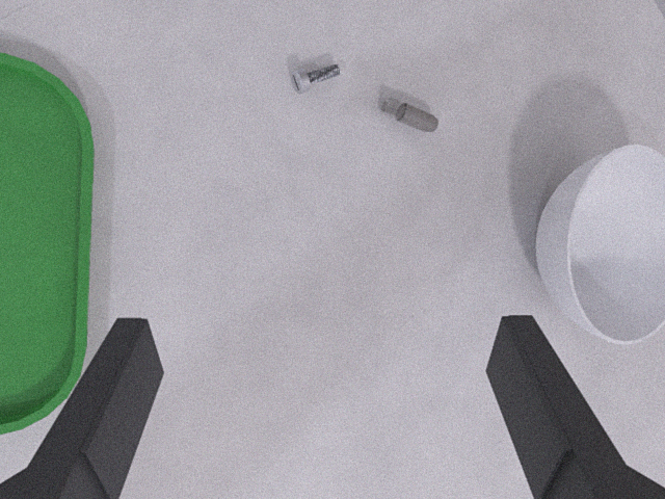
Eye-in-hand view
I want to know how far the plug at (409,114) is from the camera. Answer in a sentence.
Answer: It's about 33.8 centimetres away.
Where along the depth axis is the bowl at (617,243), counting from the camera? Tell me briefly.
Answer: Somewhere near 45.0 centimetres.
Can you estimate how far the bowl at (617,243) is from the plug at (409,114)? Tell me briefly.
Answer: About 26.7 centimetres.
